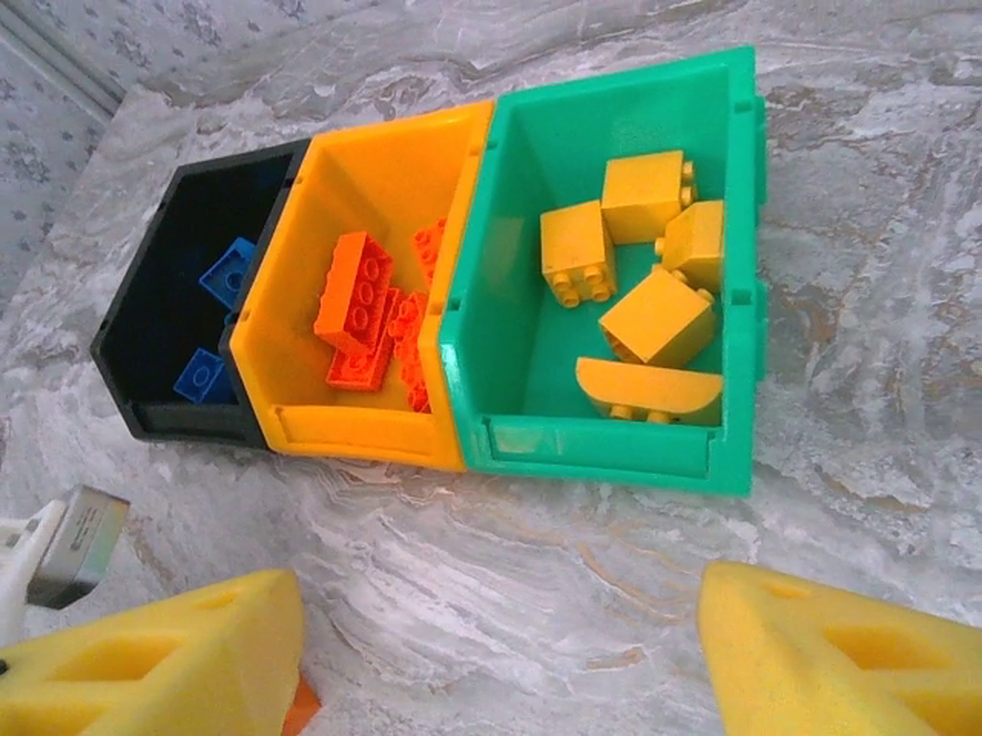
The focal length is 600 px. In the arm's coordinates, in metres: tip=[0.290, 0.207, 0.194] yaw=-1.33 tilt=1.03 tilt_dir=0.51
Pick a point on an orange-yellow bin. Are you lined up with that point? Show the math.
Orange-yellow bin: at (387, 180)
Spot straight below the gripper: (687, 662)
Offset right in the image ~ -0.120 m
Offset up in the image ~ 0.263 m
Image right, in the arm's axes = (cos(yaw), sin(yaw)) = (cos(-1.33), sin(-1.33)) = (0.238, -0.971)
Image up, in the arm's axes = (-sin(yaw), cos(yaw)) = (0.971, 0.238)
Move = offset right * image right + offset up * image up = -0.120 * (0.238, -0.971) + 0.263 * (0.971, 0.238) = (0.227, 0.179) m
Target = tip + move = (0.290, 0.207) + (0.227, 0.179) = (0.517, 0.386) m
Distance to move = sqrt(0.227**2 + 0.179**2) = 0.289 m
Lined up (within 0.02 m)? 0.289 >= 0.02, so no
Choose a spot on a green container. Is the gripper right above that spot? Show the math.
Green container: at (513, 345)
Spot straight below the gripper: (687, 662)
Offset right in the image ~ -0.053 m
Offset up in the image ~ 0.141 m
Image right, in the arm's axes = (cos(yaw), sin(yaw)) = (cos(-1.33), sin(-1.33)) = (0.238, -0.971)
Image up, in the arm's axes = (-sin(yaw), cos(yaw)) = (0.971, 0.238)
Move = offset right * image right + offset up * image up = -0.053 * (0.238, -0.971) + 0.141 * (0.971, 0.238) = (0.124, 0.085) m
Target = tip + move = (0.290, 0.207) + (0.124, 0.085) = (0.414, 0.292) m
Distance to move = sqrt(0.124**2 + 0.085**2) = 0.150 m
Lined up (within 0.02 m)? 0.150 >= 0.02, so no
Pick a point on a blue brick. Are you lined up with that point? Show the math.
Blue brick: at (223, 279)
Spot straight below the gripper: (687, 662)
Offset right in the image ~ -0.246 m
Offset up in the image ~ 0.234 m
Image right, in the arm's axes = (cos(yaw), sin(yaw)) = (cos(-1.33), sin(-1.33)) = (0.238, -0.971)
Image up, in the arm's axes = (-sin(yaw), cos(yaw)) = (0.971, 0.238)
Move = offset right * image right + offset up * image up = -0.246 * (0.238, -0.971) + 0.234 * (0.971, 0.238) = (0.169, 0.295) m
Target = tip + move = (0.290, 0.207) + (0.169, 0.295) = (0.459, 0.502) m
Distance to move = sqrt(0.169**2 + 0.295**2) = 0.340 m
Lined up (within 0.02 m)? 0.340 >= 0.02, so no
